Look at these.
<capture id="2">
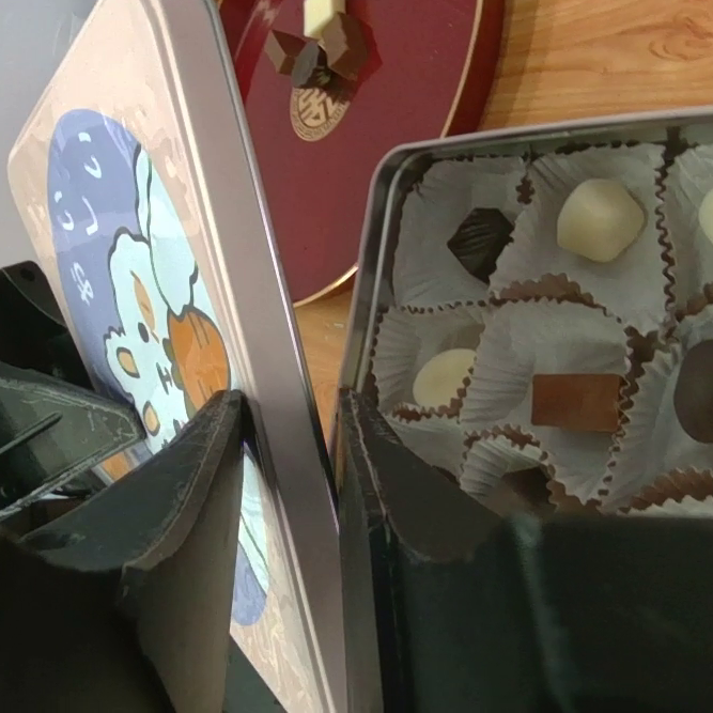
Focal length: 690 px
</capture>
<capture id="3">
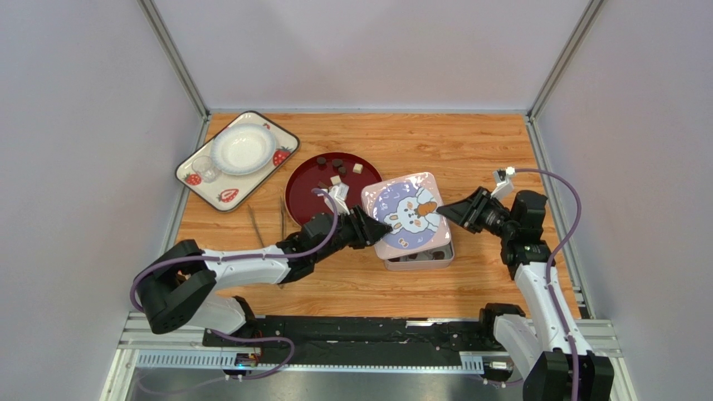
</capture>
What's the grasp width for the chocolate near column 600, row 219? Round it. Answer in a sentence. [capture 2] To fit around the chocolate near column 600, row 219, the fingers should spread 0.03 meters.
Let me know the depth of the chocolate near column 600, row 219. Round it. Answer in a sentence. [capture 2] In camera coordinates, the chocolate near column 600, row 219 has a depth of 0.24 meters.
